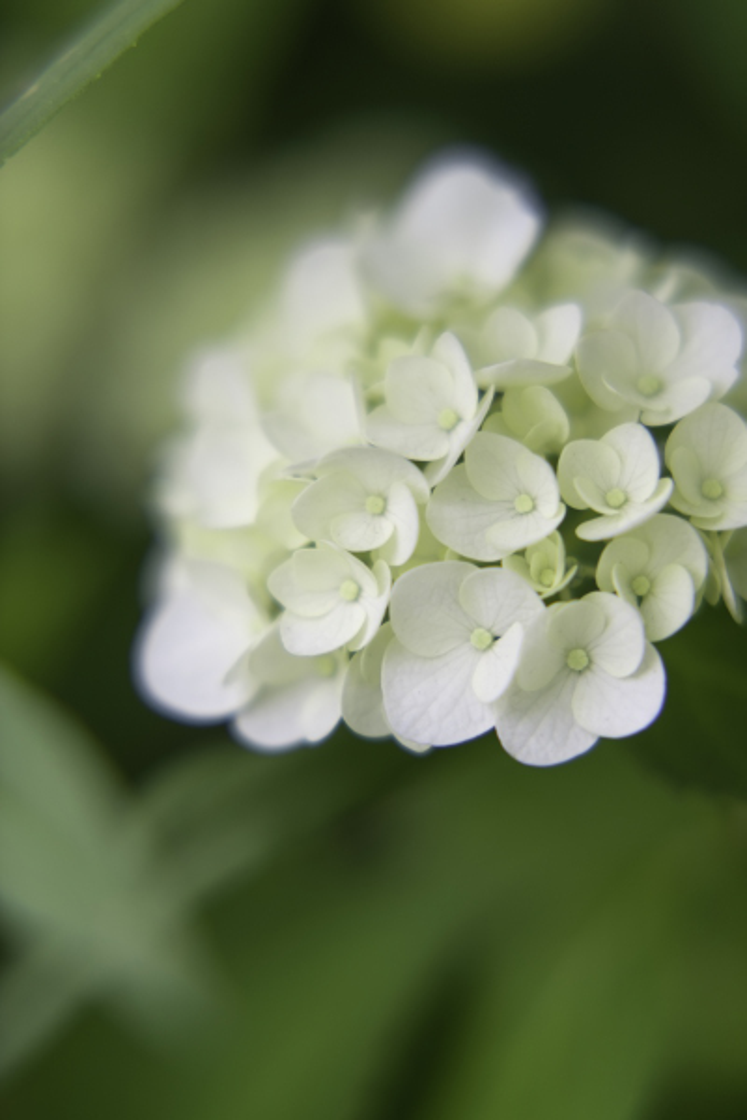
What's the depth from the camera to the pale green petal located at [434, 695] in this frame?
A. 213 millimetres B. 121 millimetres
A.
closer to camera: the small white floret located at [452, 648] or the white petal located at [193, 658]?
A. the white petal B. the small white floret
B.
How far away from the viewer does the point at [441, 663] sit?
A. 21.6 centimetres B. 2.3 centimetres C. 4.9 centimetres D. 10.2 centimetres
A.
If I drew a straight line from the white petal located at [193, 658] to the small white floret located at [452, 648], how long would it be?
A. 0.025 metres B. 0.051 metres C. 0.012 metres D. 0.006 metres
B.
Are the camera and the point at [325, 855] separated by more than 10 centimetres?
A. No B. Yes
B.
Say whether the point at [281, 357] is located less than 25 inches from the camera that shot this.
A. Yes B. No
A.
